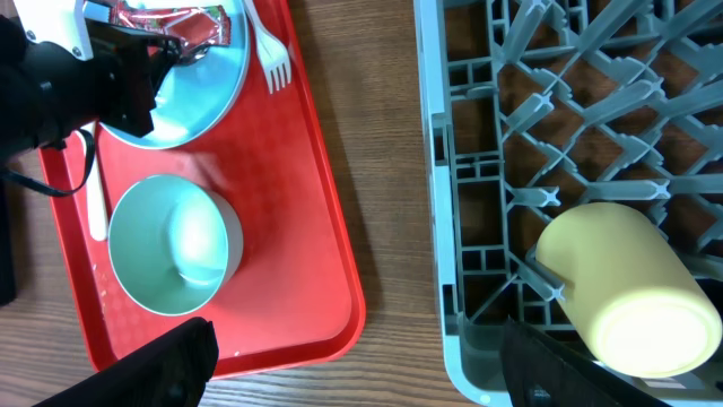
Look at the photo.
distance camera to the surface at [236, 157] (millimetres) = 340
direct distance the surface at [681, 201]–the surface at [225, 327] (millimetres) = 391
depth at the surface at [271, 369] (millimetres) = 330
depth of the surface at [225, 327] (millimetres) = 350
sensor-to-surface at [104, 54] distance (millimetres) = 243
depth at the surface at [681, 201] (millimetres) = 262
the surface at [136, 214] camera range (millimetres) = 331
